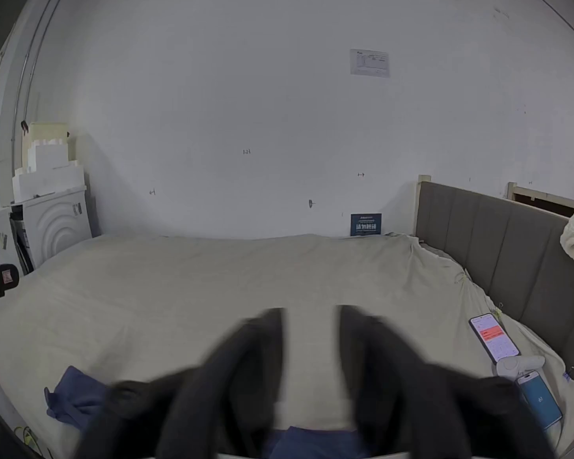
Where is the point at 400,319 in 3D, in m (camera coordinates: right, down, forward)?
(0.287, 0.241, 0.503)

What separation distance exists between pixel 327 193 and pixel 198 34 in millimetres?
1259

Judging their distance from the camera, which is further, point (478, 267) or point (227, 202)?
point (227, 202)

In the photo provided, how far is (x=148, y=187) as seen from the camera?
124.2 centimetres

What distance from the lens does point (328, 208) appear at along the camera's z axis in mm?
1188

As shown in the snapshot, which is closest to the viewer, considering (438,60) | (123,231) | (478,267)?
(478,267)

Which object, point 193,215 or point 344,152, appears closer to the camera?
point 344,152

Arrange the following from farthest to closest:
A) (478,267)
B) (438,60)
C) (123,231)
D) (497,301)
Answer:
(123,231) > (438,60) > (478,267) > (497,301)

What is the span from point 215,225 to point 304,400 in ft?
3.541

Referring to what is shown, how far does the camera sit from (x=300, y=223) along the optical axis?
1.223m

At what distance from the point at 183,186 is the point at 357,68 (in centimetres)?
118.0

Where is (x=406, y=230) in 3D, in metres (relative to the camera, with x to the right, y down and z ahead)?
(0.698, 0.017, 1.186)

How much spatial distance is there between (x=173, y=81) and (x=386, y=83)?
1.240 metres

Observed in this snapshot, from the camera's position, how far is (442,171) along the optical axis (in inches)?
41.85

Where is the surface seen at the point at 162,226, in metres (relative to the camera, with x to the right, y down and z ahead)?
(-0.799, -0.009, 1.302)

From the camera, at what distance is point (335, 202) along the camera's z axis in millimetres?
1176

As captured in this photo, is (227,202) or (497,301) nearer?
(497,301)

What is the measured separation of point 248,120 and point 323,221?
0.677 metres

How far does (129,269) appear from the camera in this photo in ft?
2.618

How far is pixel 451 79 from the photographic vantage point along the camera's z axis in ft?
2.889

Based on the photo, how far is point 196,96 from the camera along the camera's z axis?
3.482ft

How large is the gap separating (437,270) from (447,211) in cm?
26.8

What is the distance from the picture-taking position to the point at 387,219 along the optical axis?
1178 mm
